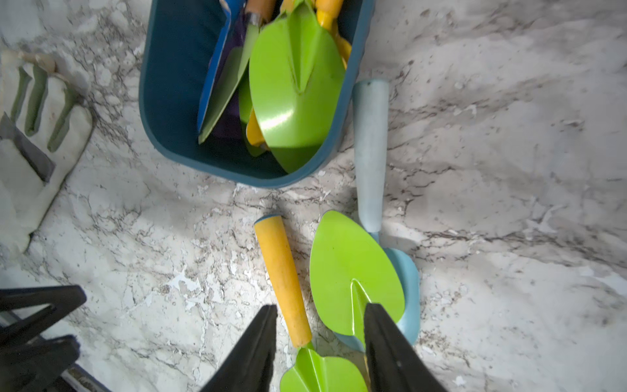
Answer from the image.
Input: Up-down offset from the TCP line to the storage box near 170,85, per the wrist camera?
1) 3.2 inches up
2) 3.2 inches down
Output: 1) 3.2 inches up
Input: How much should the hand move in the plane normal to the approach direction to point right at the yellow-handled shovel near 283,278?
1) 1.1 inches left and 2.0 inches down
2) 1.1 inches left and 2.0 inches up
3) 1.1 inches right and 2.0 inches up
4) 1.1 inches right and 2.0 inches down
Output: 1) 1.1 inches left and 2.0 inches down
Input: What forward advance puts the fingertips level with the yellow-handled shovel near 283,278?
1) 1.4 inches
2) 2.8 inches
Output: 2) 2.8 inches
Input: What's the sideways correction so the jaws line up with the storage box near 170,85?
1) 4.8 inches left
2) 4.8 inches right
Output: 1) 4.8 inches left
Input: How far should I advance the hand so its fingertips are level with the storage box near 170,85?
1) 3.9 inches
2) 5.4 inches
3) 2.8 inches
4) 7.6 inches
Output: 2) 5.4 inches
